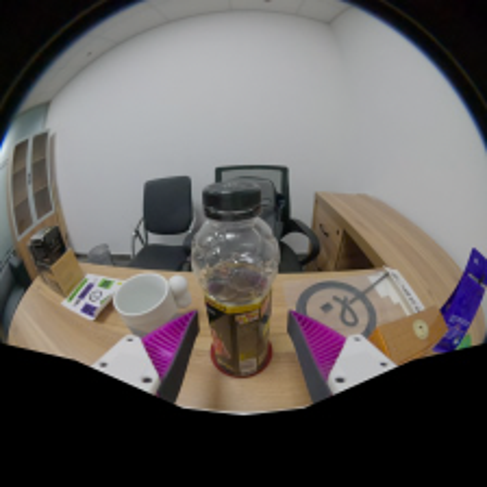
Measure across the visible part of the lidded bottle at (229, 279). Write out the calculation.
Real size ≈ 5.6 cm
Edge pixels: (198, 279), (272, 279)
Size in pixels = 272 - 198 = 74 px
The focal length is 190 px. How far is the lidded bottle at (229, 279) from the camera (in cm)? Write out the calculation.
Depth = focal length * real size / size in pixels = 190 * 5.6 / 74 = 14.4 cm
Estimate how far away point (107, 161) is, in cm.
128.4
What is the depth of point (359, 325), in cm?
25.8
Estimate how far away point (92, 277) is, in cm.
38.3
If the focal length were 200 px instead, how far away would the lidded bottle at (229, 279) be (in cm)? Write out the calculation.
Depth = focal length * real size / size in pixels = 200 * 5.6 / 74 = 15.1 cm
